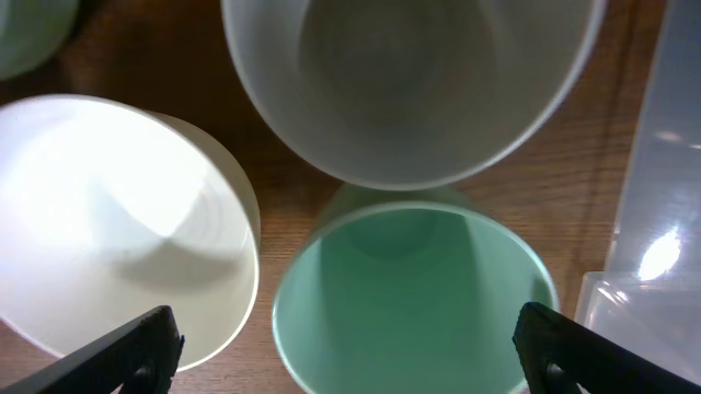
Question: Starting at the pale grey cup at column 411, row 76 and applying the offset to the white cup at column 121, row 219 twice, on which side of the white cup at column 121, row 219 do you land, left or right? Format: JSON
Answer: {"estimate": "left"}

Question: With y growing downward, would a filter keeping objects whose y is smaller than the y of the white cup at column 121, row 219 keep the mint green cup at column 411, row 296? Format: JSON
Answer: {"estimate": "no"}

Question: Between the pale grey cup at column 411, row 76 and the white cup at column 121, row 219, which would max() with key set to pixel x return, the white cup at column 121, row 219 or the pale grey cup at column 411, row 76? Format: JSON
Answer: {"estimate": "the pale grey cup"}

